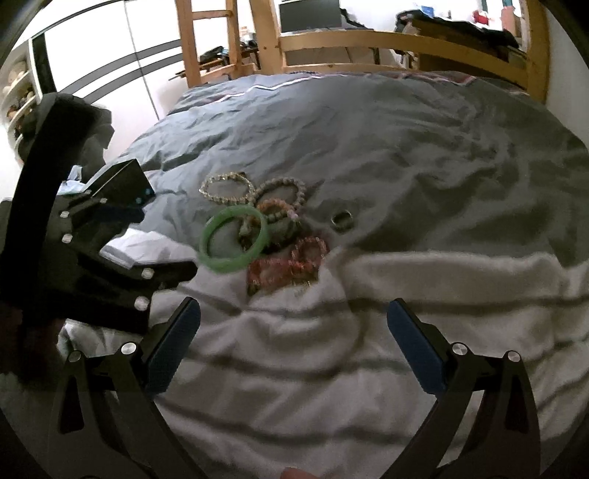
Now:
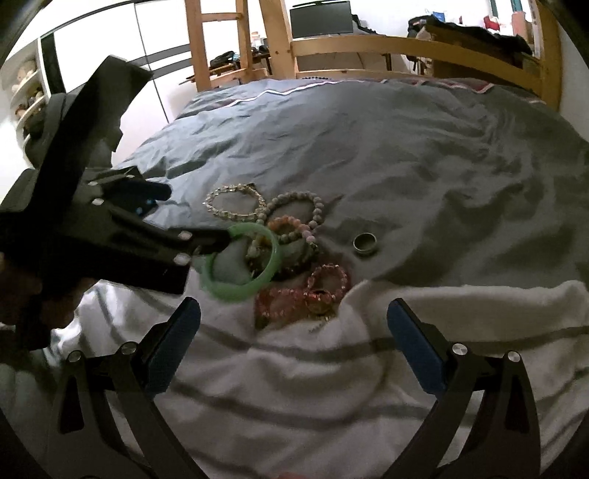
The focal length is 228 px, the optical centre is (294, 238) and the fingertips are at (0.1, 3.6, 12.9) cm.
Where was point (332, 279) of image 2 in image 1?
[313, 250]
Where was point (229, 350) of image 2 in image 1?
[224, 314]
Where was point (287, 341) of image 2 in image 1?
[275, 304]
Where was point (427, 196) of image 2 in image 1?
[400, 179]
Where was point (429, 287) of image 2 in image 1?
[396, 254]
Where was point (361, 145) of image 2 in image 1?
[342, 135]
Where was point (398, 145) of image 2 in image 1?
[376, 134]
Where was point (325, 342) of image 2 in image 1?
[308, 302]
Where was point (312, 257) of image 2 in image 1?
[296, 232]
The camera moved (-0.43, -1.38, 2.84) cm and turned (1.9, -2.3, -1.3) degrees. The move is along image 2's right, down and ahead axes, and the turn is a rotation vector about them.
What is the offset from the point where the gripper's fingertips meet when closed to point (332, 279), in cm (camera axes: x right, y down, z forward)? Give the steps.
Match in image 1: (313, 250)
Lens distortion: small
Without the rotation = (313, 250) rotated by (-1.9, 2.3, 1.3) degrees = (322, 258)
Disparity in y = 258 - 279 = -21 px
Pixels from centre = 258 - 238 = 20 px
Depth = (focal length * move down - pixels from centre * move ahead) / disparity = (228 * (-1.38) - 20 * 2.84) / (-21) = (-314.64 - 56.8) / (-21) = -371.44 / (-21) = 17.7 cm
Right of the camera = (x - centre x) * depth / focal length = (332 - 294) * 17.7 / 228 = 3.0 cm
Down from the camera = (y - centre y) * depth / focal length = (279 - 238) * 17.7 / 228 = 3.2 cm
Offset = (right, down, depth) - fingertips = (3.0, 3.2, 17.7) - (0.1, 3.6, 12.9) = (2.9, -0.4, 4.8) cm
Would the fingertips close on that exact spot? no
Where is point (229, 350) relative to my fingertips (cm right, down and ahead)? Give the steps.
Match in image 1: (224, 314)
Lens distortion: too large to triangulate
Depth by eye: about 14.7 cm
Right of the camera: about -4.7 cm
Down from the camera: about 8.1 cm
Offset = (right, down, depth) - fingertips = (-4.7, 8.1, 14.7) - (0.1, 3.6, 12.9) = (-4.8, 4.5, 1.8) cm
Would the fingertips close on that exact spot? no
